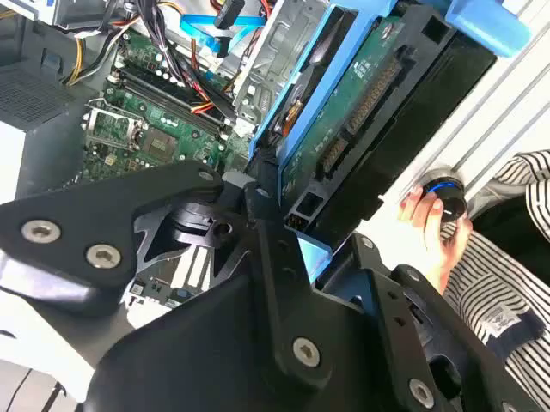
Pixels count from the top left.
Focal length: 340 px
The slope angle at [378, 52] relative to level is 86°.
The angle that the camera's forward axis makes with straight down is 31°.
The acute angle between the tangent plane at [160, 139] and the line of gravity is 88°.
